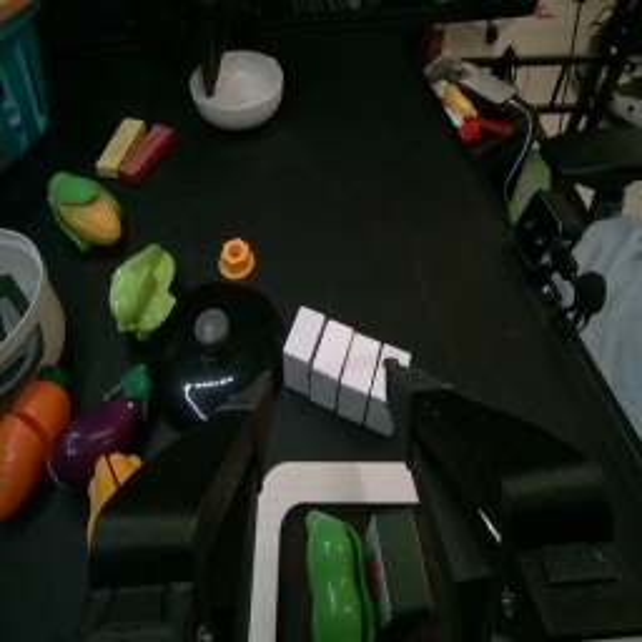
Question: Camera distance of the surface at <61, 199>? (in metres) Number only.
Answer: 0.338

